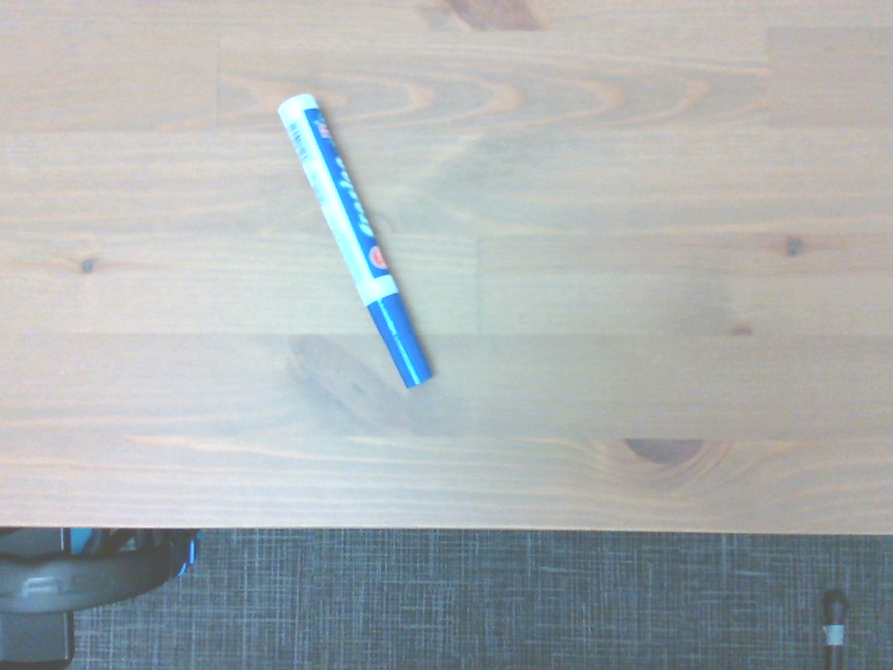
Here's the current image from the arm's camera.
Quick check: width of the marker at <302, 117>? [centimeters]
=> 1.6 centimeters
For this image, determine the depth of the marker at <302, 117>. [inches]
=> 14.5 inches
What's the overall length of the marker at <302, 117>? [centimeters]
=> 13.6 centimeters
